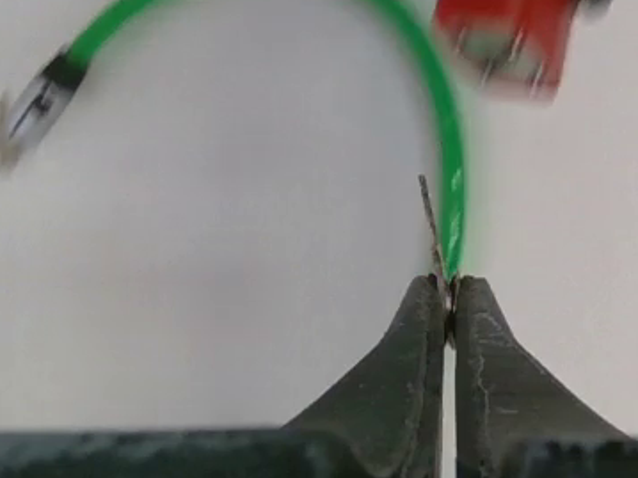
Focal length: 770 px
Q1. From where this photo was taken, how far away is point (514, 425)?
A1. About 7.7 cm.

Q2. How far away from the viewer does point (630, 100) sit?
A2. About 30.0 cm.

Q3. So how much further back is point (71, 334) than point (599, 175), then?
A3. About 15.1 cm.

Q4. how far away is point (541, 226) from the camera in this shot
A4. About 31.6 cm.

